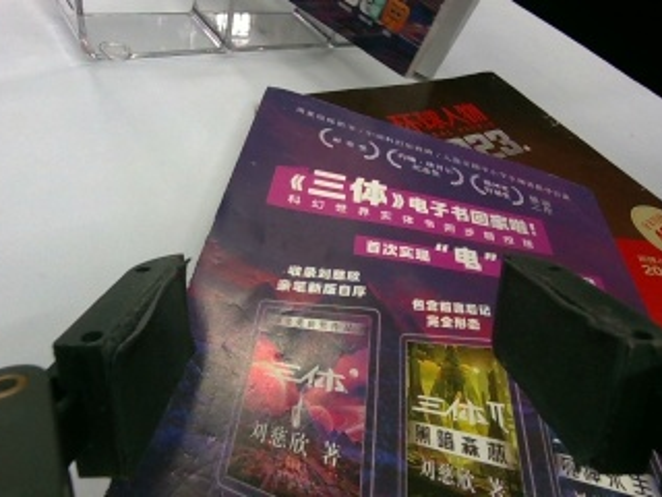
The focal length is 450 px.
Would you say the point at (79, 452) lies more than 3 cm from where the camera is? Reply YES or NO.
YES
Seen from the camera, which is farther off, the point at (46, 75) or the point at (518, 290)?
the point at (46, 75)
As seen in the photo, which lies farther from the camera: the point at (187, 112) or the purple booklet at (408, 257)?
the point at (187, 112)
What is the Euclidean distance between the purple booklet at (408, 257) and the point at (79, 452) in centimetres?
14 cm
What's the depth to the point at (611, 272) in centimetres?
21 cm
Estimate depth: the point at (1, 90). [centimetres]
19 cm
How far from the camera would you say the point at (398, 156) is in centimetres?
22 cm
